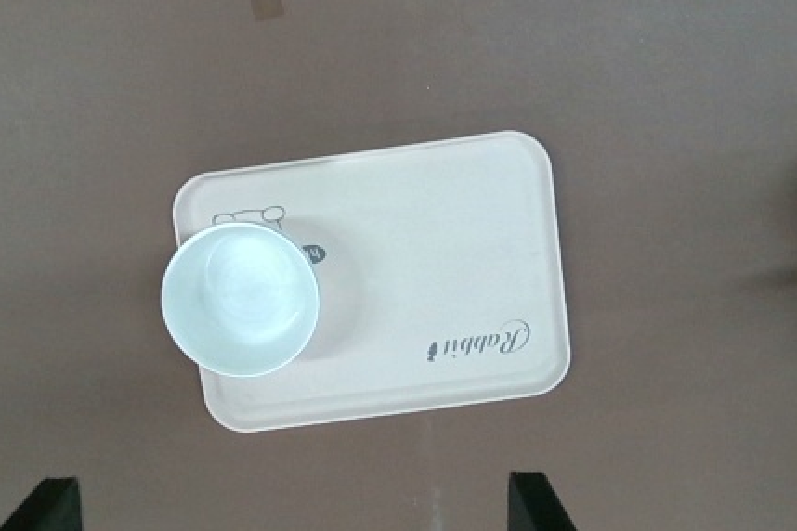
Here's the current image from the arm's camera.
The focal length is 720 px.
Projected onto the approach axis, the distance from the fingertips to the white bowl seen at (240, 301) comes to 41.5 centimetres.
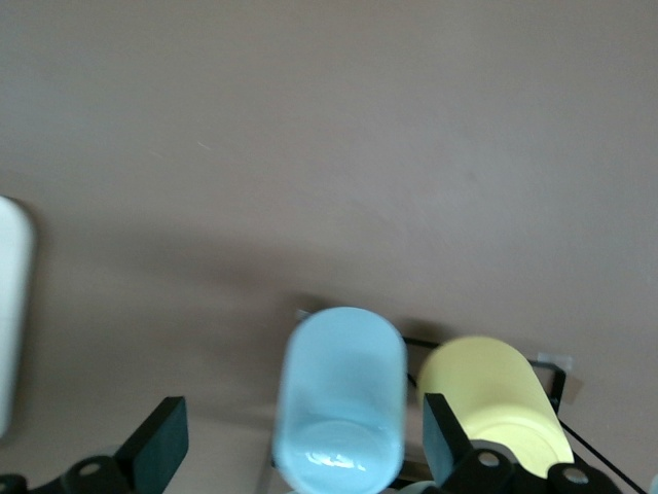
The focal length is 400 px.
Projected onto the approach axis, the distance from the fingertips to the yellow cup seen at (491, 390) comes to 4.0 centimetres.
